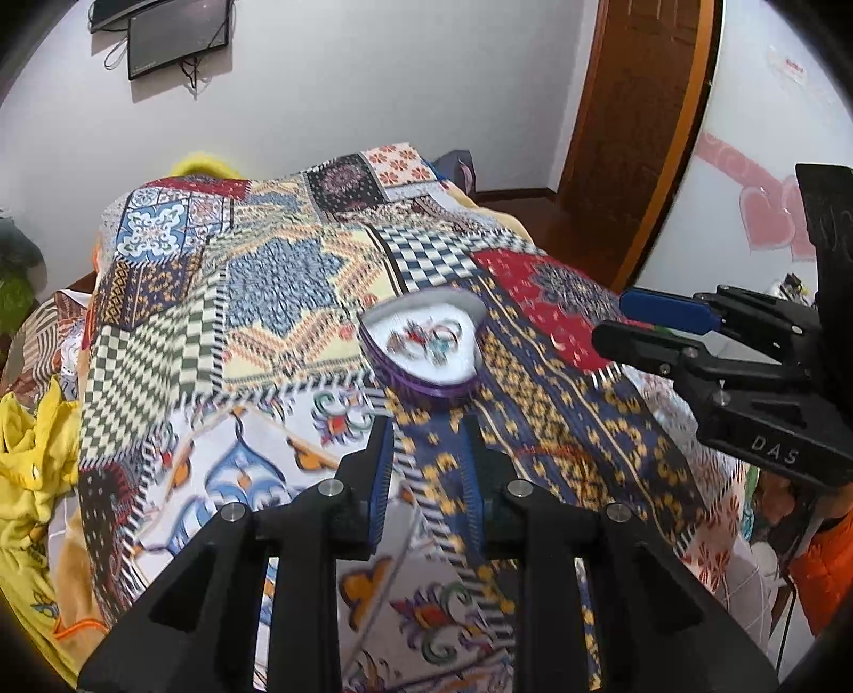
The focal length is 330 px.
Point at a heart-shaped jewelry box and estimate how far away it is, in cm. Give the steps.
Location: (427, 325)
Opposite edges: (362, 347), (480, 347)
Size in pixels = 480 - 362 = 118 px
True size ≈ 8.4 cm
Depth = focal length · true size / size in pixels = 330 · 8.4 / 118 = 23.5 cm
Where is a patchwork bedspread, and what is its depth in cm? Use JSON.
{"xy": [229, 383], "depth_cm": 21.4}
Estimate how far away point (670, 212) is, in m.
0.85
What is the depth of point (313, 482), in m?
0.17
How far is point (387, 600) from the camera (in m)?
0.12
